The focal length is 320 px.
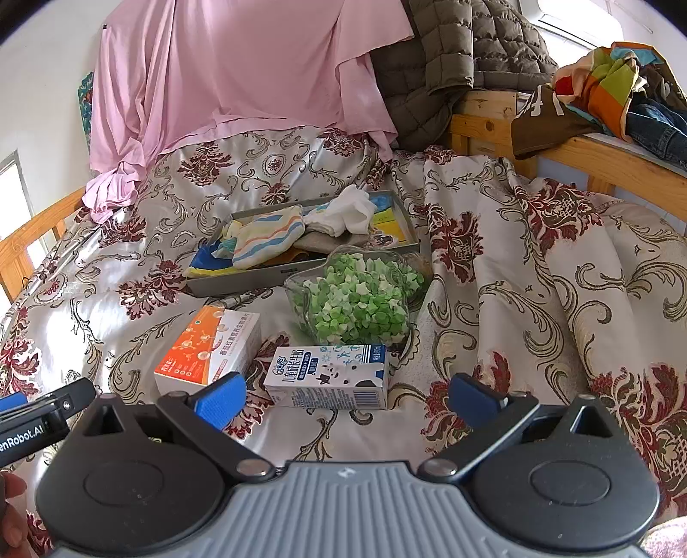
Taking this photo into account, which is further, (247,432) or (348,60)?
(348,60)

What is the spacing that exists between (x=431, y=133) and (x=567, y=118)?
1.418 ft

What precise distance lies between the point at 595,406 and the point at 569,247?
0.946ft

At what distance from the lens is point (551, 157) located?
43.6cm

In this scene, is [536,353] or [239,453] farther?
[536,353]

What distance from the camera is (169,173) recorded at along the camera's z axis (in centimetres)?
72.4

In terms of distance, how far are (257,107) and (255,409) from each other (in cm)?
103.7

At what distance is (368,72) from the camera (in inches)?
28.84

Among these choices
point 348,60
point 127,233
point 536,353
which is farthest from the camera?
point 348,60

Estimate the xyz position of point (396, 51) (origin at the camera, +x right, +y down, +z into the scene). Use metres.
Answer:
(0.133, -0.683, 0.680)

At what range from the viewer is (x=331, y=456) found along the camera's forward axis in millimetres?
240

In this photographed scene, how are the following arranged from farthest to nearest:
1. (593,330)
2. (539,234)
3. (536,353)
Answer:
1. (539,234)
2. (536,353)
3. (593,330)

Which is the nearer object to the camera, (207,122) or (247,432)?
(247,432)

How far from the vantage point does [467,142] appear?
0.70 m

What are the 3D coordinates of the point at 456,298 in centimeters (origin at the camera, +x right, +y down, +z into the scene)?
(13.1, 0.0, 37.1)

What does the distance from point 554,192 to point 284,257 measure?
0.40 metres

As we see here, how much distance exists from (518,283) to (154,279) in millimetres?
567

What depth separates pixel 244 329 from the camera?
0.34 meters

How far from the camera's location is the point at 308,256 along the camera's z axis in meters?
0.45

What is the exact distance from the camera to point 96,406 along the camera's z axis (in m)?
0.07

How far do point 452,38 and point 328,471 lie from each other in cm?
84.9

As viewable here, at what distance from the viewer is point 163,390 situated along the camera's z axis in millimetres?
271

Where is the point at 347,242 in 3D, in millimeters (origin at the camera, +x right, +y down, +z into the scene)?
(0, -75, 428)
